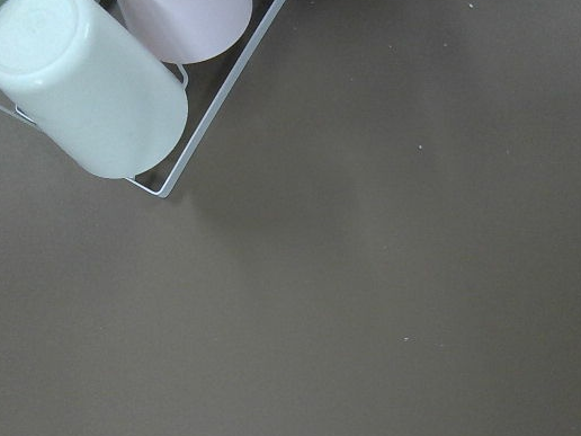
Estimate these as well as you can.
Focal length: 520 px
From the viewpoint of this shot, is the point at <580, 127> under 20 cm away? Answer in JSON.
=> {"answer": false}
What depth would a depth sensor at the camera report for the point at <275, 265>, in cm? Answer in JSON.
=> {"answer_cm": 36.7}
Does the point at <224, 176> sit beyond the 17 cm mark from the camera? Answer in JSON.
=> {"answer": true}
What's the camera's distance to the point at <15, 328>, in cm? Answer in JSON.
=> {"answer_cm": 38.0}
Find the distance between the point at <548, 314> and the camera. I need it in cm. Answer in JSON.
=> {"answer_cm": 34.4}
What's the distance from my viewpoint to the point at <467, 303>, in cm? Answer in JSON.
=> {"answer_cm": 35.1}
